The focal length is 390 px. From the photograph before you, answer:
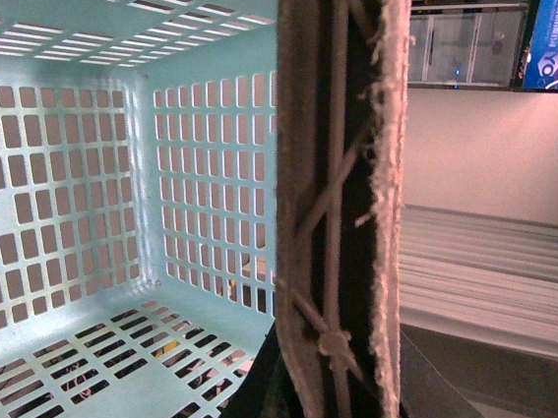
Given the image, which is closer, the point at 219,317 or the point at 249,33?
the point at 249,33

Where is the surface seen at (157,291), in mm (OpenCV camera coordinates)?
(-118, 81, 386)

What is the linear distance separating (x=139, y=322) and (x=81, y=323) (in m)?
0.049

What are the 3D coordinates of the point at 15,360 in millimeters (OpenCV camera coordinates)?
(-199, 115, 297)

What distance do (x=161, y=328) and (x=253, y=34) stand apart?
9.70 inches

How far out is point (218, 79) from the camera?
291mm

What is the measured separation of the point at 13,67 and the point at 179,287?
0.731ft

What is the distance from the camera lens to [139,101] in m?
0.349

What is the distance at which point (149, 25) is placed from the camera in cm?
22.3

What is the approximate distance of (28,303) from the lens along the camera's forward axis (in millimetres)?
312

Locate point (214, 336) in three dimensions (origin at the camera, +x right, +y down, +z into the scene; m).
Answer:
(-0.054, 0.107, 0.328)

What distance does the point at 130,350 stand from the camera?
315 millimetres

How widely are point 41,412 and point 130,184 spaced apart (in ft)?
0.621

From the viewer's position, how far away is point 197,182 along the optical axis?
343mm

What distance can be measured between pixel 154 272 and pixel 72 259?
3.13 inches

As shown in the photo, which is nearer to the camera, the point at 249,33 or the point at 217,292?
the point at 249,33

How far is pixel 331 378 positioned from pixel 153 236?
1.117 ft

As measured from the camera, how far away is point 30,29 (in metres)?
0.200

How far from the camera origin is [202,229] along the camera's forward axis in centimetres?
35.4

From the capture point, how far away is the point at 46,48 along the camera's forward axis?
26.0 centimetres
